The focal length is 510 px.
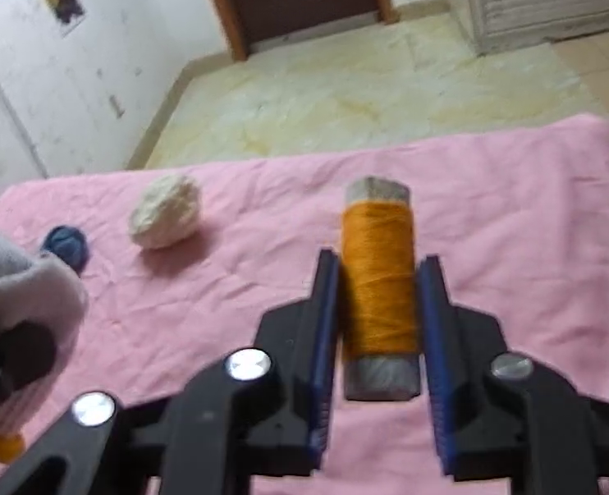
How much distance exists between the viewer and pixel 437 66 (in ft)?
6.29

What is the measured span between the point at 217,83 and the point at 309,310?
2.56 metres

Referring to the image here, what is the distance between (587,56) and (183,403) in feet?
6.69

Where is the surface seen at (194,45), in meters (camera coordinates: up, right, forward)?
(1.064, -0.625, 2.543)

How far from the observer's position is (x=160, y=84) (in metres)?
2.32

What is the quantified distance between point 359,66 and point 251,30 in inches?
29.50

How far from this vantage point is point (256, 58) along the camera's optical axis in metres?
2.53

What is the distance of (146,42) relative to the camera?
220.7 cm

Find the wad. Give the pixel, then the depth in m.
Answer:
[165, 211], 0.314 m

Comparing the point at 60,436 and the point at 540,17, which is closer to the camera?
the point at 60,436

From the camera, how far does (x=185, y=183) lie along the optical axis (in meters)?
0.33

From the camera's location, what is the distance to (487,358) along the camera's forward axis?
85 millimetres

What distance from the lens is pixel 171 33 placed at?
8.136ft

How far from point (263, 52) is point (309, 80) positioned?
0.57m

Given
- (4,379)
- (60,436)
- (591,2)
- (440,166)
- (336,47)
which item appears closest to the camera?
(60,436)

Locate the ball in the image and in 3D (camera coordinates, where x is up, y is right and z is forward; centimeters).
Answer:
(65, 245), at (-0.5, -17.7, 34.4)

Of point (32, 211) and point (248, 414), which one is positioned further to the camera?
point (32, 211)

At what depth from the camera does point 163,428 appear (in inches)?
3.08

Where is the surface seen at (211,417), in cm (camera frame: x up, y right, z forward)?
(-2.6, -1.5, 7.3)
